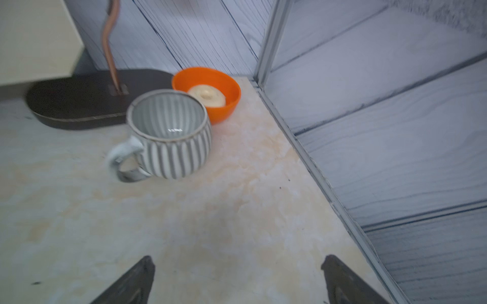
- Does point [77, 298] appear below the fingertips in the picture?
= yes
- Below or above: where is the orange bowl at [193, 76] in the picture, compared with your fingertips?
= above
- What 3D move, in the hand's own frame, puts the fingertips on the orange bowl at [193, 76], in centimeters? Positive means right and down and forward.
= (-9, -8, 29)
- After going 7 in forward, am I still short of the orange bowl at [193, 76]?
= yes
